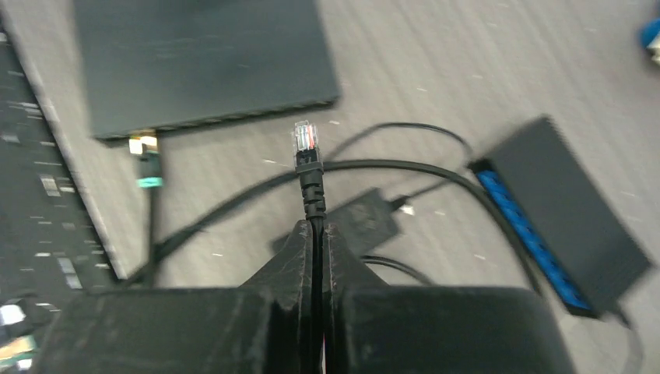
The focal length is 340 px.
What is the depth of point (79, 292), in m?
0.202
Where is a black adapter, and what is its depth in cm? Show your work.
Pixel: (588, 255)
Edges: (506, 140), (618, 298)
Size in the image = √((618 - 506)² + (298 - 140)²) = 194 px
Real size ≈ 13.6 cm
Distance from the camera = focal length · real size / size in the image = 340 · 13.6 / 194 = 23.8 cm
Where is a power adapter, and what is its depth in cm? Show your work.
Pixel: (363, 218)
Edges: (352, 199), (380, 244)
Size in the image = √((380 - 352)² + (244 - 199)²) = 53 px
Real size ≈ 3.1 cm
Distance from the camera = focal length · real size / size in the image = 340 · 3.1 / 53 = 19.9 cm
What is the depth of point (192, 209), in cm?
22.2
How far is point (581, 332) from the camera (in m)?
0.254
